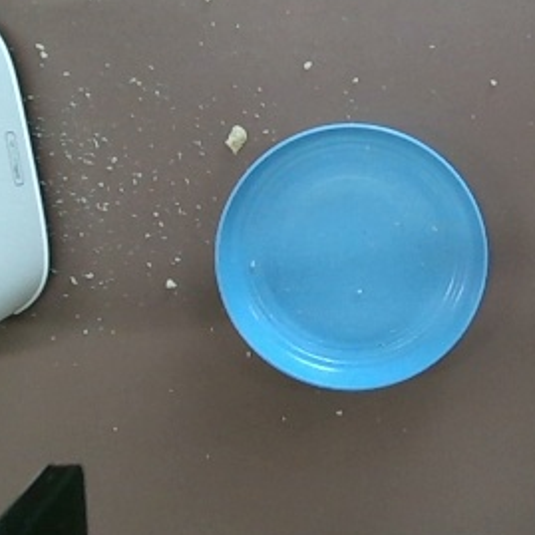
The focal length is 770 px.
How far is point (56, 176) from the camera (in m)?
0.573
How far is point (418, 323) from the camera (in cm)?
58.2
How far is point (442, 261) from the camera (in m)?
0.575
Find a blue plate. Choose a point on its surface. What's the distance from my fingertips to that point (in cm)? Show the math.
Where the fingertips would meet: pixel (316, 480), depth ≈ 16.4 cm
Blue plate: pixel (351, 235), depth ≈ 57.6 cm
Ahead = object depth - fingertip depth = 57.6 - 16.4 = 41.2 cm
Right of the fingertips ≈ 0.0 cm
Down from the fingertips ≈ -2.8 cm
Distance = sqrt(ahead^2 + right^2 + down^2) = sqrt(41.2^2 + 0.0^2 + (-2.8)^2) = 41.3 cm
